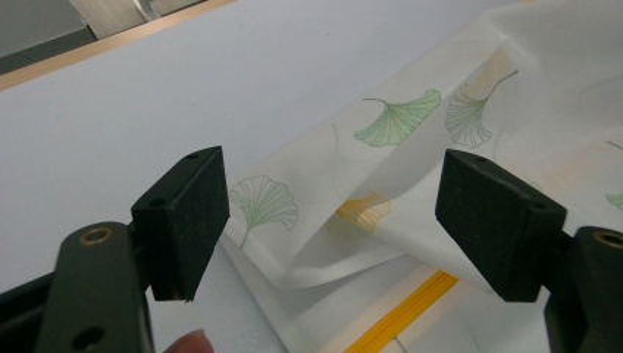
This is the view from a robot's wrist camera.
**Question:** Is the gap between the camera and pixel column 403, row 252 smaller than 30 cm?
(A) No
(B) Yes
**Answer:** B

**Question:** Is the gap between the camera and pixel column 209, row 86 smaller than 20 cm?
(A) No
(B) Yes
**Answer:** A

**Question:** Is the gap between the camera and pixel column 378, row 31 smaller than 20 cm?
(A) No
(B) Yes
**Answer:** A

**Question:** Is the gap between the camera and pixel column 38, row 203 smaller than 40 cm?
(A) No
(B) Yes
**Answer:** B

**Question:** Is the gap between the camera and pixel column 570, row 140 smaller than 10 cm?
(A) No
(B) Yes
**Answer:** A

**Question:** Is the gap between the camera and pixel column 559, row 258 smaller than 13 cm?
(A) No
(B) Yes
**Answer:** B

